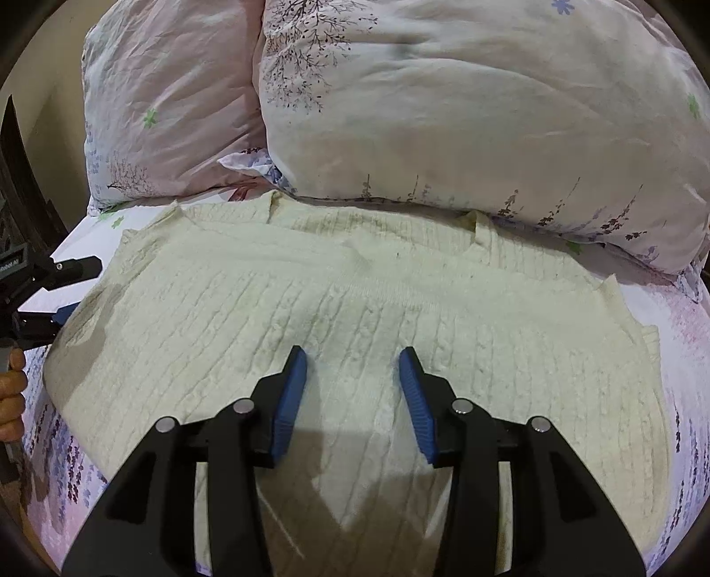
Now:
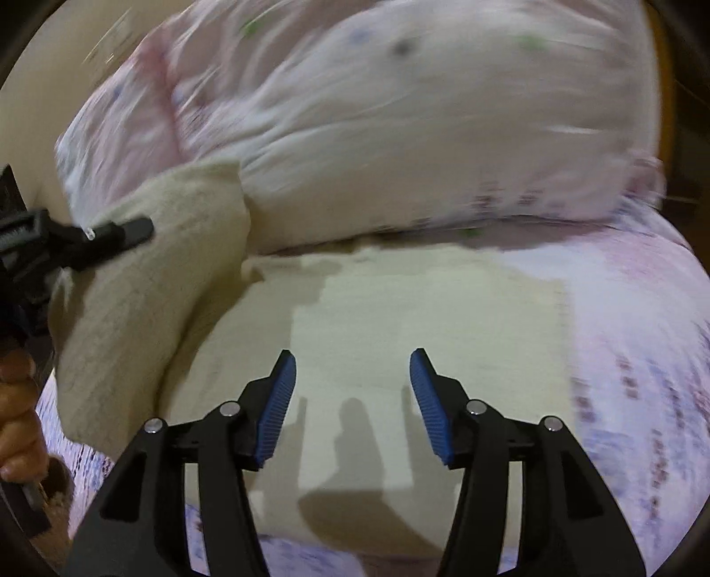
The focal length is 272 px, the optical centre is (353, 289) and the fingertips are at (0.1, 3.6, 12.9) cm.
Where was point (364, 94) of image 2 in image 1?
[560, 62]
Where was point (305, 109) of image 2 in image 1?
[481, 40]
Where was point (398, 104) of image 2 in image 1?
[589, 92]
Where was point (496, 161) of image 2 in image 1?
[639, 194]
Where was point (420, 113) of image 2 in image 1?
[606, 113]
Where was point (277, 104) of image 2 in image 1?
[439, 19]
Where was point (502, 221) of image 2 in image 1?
[599, 245]
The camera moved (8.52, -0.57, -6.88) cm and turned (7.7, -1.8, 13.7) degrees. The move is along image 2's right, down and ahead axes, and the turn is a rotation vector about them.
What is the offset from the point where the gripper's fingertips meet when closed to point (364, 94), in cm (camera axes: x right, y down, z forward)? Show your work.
Same point in image 1: (560, 62)
Lens distortion: too large to triangulate
Depth by eye ~ 16.7 cm
Right of the camera ~ 0.8 cm
Down from the camera ~ -14.7 cm
Offset = (right, down, depth) - fingertips = (0.8, -14.7, 16.7) - (0.1, 3.6, 12.9) = (0.7, -18.3, 3.8) cm
Would the fingertips close on that exact spot? no
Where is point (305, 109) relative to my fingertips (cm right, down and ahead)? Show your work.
Same point in image 1: (481, 40)
Lens distortion: too large to triangulate
Depth by eye ~ 18.5 cm
Right of the camera ~ -3.9 cm
Down from the camera ~ -14.7 cm
Offset = (right, down, depth) - fingertips = (-3.9, -14.7, 18.5) - (0.1, 3.6, 12.9) = (-4.0, -18.3, 5.6) cm
Would the fingertips close on that exact spot? no
